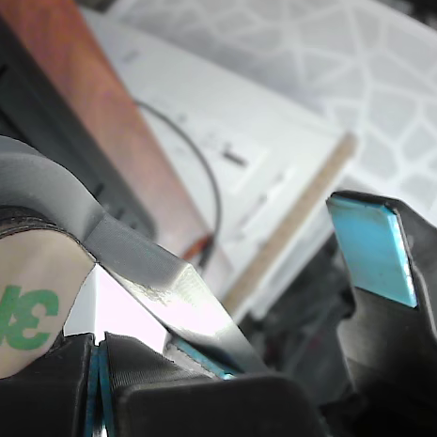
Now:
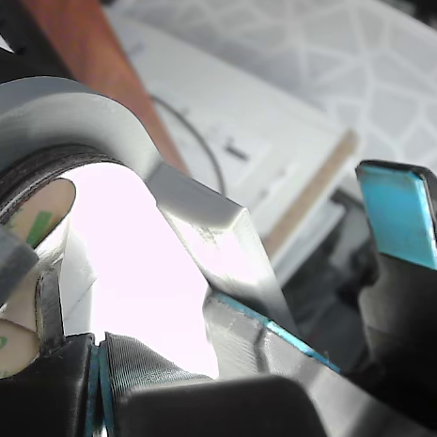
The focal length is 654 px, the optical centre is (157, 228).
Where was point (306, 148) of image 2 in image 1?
[304, 152]
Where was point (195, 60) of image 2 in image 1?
[191, 66]
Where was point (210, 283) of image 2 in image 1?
[169, 329]
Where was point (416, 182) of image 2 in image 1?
[389, 217]
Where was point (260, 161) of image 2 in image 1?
[258, 166]
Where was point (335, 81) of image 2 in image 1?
[333, 83]
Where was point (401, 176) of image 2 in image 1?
[373, 210]
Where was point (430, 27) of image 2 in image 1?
[429, 27]
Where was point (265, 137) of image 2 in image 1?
[262, 142]
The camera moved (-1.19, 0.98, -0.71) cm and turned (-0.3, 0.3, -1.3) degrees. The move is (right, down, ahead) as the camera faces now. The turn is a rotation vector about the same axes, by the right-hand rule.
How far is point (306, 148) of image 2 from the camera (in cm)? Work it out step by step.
Match in image 1: (304, 152)
Lens distortion: too large to triangulate
Depth by eye ≈ 158.4 cm
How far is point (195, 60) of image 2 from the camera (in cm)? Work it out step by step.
Match in image 1: (191, 66)
Lens distortion: too large to triangulate
Depth by eye ≈ 177.3 cm
